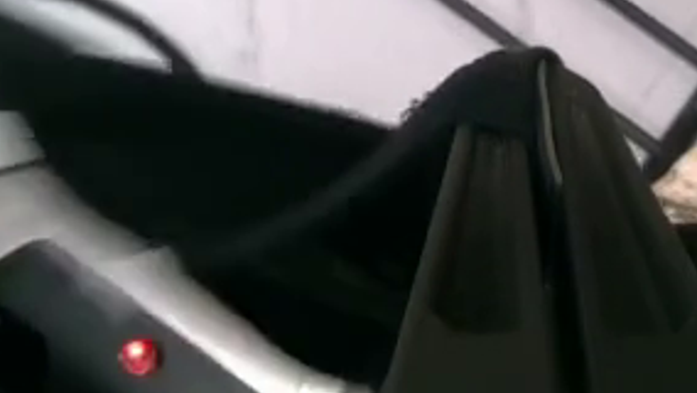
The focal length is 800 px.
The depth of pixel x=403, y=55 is 100 centimeters.
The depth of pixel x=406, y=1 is 101 centimeters.
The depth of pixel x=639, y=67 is 99 centimeters.
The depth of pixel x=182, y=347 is 66 centimeters.
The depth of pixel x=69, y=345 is 66 centimeters.
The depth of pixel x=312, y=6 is 101 centimeters.
